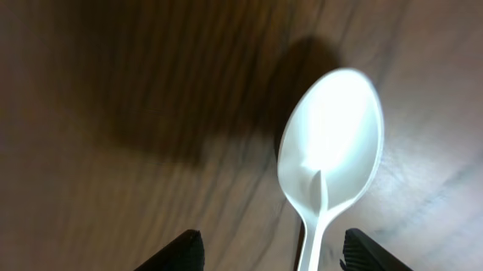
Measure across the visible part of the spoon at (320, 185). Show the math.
Actual size ≈ 3.5 cm
Opposite edges: (278, 165), (354, 202)
Size in the image = √((354 - 278)² + (202 - 165)²) = 85 px
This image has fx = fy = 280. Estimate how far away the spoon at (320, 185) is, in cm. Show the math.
Distance = focal length × actual size / size in the image = 280 × 3.5 / 85 = 11.5 cm
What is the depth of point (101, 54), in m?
0.10
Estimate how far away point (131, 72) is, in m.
0.10
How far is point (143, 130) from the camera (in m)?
0.11
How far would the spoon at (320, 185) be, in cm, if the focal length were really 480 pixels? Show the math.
Distance = focal length × actual size / size in the image = 480 × 3.5 / 85 = 19.8 cm
